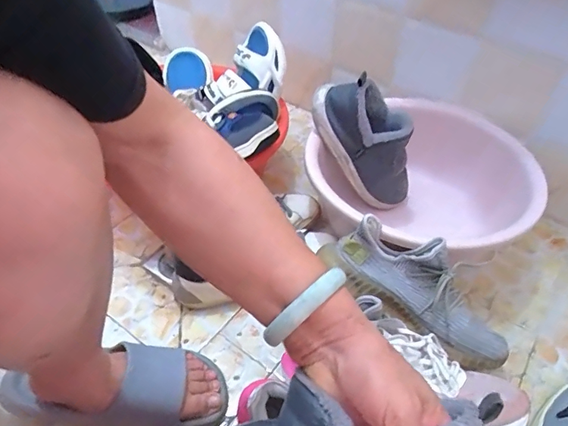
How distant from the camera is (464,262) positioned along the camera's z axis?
0.552m

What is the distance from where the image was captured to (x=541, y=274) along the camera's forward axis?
2.316 ft

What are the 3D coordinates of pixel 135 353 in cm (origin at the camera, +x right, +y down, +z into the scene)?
(-18.7, 17.8, 54.5)

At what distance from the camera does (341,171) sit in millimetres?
770

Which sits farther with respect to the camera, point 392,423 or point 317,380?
point 317,380

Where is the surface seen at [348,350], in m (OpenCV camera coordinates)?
(0.043, 0.091, 0.275)

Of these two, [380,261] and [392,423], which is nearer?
[392,423]

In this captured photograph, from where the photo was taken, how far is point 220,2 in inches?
38.30

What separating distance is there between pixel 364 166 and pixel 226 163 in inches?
18.73

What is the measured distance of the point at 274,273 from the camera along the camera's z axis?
29.3 centimetres

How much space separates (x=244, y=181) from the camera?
1.019 ft

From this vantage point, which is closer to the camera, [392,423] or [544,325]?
[392,423]

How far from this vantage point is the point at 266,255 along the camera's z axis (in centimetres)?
29.6

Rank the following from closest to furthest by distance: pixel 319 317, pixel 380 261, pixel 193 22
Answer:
pixel 319 317
pixel 380 261
pixel 193 22

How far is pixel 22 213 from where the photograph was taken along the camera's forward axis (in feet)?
0.676

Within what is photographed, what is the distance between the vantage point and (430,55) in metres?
0.932

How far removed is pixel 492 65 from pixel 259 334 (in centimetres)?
68.2

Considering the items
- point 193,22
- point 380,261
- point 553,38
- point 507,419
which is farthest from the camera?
point 193,22

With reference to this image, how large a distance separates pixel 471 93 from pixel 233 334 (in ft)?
2.398

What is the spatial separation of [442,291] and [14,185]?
50.6cm

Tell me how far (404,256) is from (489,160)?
12.74 inches

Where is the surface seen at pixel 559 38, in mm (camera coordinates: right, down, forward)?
(449, -283, 669)

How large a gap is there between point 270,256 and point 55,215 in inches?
5.24
